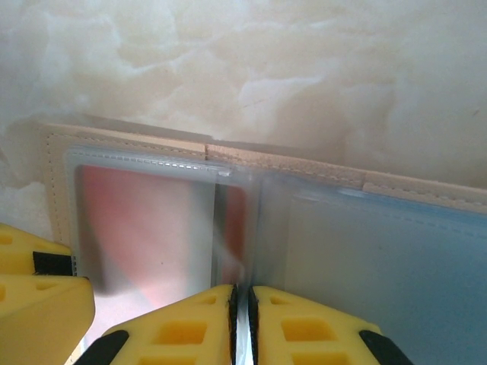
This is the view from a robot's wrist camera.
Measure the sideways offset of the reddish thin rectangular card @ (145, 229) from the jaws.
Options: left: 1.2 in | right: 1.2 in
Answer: left: 1.2 in
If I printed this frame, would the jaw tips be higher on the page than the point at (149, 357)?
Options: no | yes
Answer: yes
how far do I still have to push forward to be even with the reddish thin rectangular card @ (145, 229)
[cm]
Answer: 0.9 cm
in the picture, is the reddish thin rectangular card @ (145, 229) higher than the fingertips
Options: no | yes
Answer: yes
